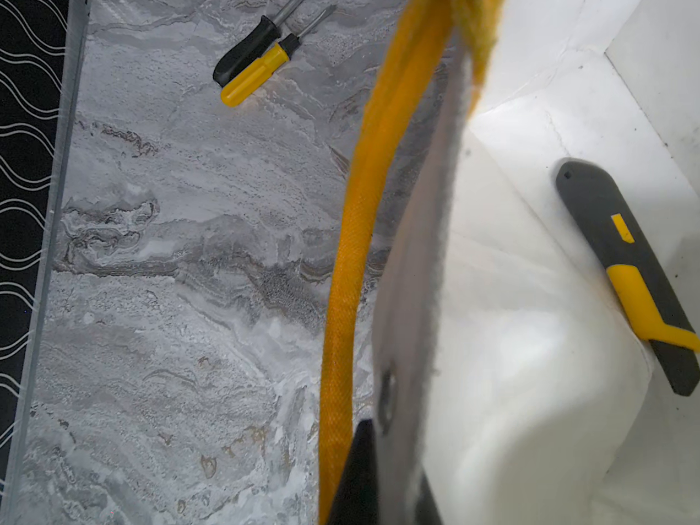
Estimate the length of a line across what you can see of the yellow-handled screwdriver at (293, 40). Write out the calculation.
Real size: about 14.0 cm
Edges: (223, 102), (334, 5)
Size in pixels = sqrt((334 - 223)^2 + (102 - 5)^2) = 147 px
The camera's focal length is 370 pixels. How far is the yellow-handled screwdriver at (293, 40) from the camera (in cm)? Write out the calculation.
Distance = focal length * real size / size in pixels = 370 * 14.0 / 147 = 35.2 cm
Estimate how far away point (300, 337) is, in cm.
30.3
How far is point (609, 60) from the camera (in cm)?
27.2
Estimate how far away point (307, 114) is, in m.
0.348
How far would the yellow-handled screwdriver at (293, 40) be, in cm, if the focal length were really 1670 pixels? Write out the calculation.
Distance = focal length * real size / size in pixels = 1670 * 14.0 / 147 = 159.0 cm
